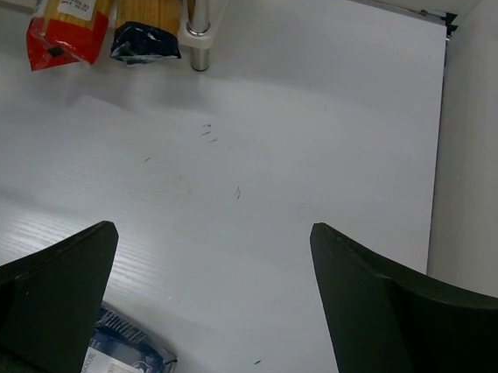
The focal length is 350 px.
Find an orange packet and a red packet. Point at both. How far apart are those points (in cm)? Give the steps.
Orange packet: at (148, 17), depth ≈ 36.9 cm
Red packet: at (69, 23), depth ≈ 36.1 cm
Offset in the image plane ≈ 8.2 cm
Depth offset = 36.9 - 36.1 = 0.8 cm
Straight-line distance = sqrt(offset in the image plane^2 + depth offset^2) = sqrt(8.2^2 + 0.8^2) = 8.2 cm
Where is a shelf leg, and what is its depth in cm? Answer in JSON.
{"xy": [199, 30], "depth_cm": 40.0}
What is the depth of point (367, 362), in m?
0.09
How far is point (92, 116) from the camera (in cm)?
43.3
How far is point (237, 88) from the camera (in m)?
0.46
